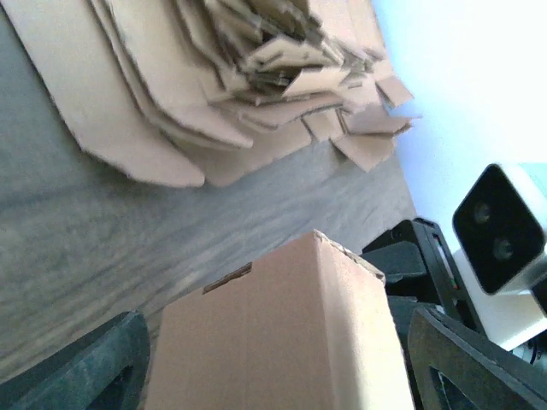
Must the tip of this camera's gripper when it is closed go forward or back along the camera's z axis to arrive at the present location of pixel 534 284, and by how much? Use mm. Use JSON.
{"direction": "forward", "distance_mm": 29}

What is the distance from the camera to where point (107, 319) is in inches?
7.12

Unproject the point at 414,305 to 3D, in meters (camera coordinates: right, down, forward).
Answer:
(0.059, 0.042, 0.144)

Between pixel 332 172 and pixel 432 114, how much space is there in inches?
13.14

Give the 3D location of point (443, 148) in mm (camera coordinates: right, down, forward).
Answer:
(317, -114, 636)

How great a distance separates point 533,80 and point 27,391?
0.705 metres

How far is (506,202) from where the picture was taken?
12.6 centimetres

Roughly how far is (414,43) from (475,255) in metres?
0.584

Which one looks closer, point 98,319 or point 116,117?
point 98,319

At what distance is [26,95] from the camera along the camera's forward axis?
175mm

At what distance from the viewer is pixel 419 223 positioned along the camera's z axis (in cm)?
18.2

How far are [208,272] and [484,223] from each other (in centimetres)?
17.4

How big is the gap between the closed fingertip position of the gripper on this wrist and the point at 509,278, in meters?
0.093

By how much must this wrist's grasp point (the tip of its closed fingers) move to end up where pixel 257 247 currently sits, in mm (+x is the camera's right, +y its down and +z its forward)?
(-17, -1, 190)

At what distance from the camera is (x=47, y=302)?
0.531ft

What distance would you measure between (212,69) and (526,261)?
25.2 centimetres

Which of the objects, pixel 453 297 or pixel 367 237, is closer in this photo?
pixel 453 297

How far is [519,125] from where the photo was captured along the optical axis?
1.853 ft

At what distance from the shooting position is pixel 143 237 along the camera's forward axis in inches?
8.18

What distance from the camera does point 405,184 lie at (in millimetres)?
630

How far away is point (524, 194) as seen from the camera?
119mm

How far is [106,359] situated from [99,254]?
0.424ft

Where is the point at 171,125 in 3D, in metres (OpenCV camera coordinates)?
(-0.070, -0.054, 0.221)

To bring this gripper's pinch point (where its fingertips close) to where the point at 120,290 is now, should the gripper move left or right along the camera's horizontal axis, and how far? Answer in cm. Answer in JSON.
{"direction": "left", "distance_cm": 9.0}

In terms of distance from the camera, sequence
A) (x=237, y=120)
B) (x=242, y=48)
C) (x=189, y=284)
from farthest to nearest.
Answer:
(x=237, y=120) > (x=242, y=48) > (x=189, y=284)

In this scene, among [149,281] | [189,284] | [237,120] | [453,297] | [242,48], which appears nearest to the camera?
[453,297]

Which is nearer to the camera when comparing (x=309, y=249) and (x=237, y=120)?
(x=309, y=249)
